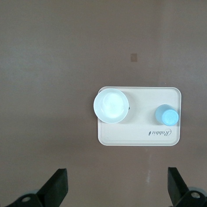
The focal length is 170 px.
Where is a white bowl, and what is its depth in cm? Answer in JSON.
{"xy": [111, 106], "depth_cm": 61.3}
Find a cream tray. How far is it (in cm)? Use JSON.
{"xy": [136, 136], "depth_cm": 64.3}
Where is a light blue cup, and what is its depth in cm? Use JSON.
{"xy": [167, 115], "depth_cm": 54.9}
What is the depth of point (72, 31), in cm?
60.4
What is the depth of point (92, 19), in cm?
60.1
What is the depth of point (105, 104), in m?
0.612
